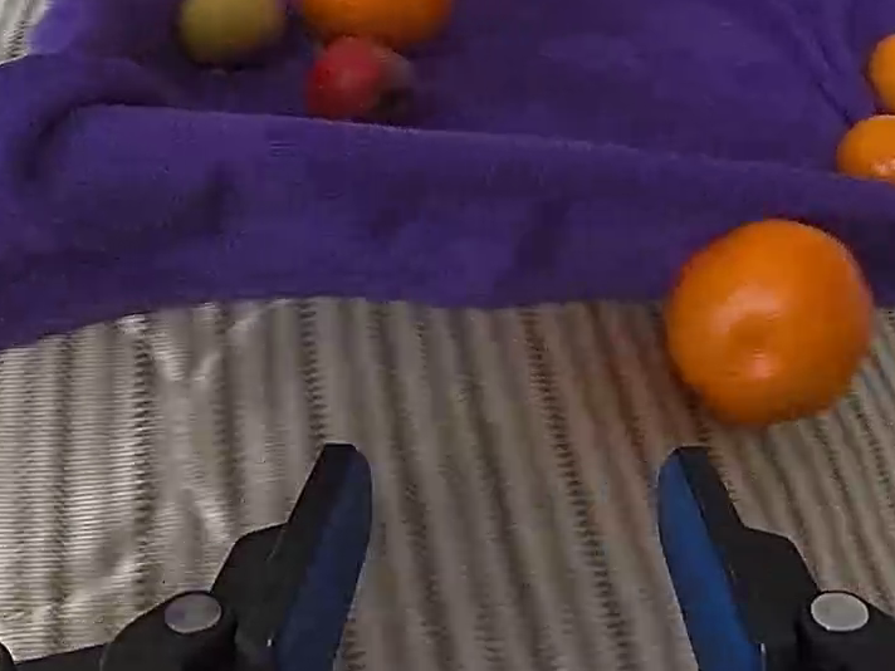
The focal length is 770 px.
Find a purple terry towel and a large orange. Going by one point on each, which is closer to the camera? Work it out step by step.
Purple terry towel: at (641, 79), depth: about 22.3 cm
Large orange: at (767, 312), depth: about 14.0 cm
Compare the depths: 14.0 < 22.3
Closer to the camera: large orange
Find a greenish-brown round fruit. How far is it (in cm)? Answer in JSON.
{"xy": [229, 18], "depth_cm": 16.6}
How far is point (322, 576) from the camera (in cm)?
8.6
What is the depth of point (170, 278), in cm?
13.3
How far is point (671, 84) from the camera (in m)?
0.227
